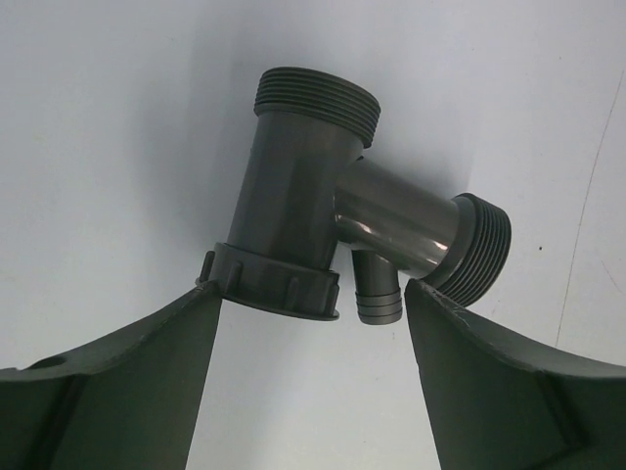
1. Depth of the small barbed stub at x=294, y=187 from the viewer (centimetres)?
14.7 centimetres
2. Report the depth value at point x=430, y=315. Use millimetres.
118 millimetres
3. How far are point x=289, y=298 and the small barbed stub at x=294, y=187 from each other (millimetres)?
42 millimetres
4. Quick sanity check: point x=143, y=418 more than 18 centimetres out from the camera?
no
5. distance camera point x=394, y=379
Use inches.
8.6 inches
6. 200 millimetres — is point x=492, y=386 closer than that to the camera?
yes
